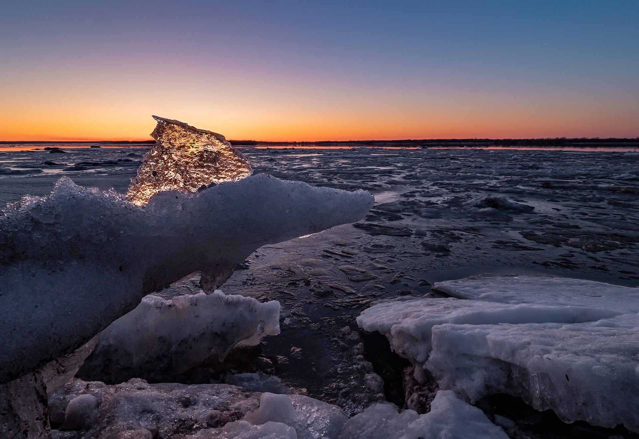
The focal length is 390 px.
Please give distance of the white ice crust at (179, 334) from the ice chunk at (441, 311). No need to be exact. 3 ft
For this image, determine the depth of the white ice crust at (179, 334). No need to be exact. 5 ft
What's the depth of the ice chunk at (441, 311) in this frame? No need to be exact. 5 ft
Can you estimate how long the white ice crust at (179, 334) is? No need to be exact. 2 ft
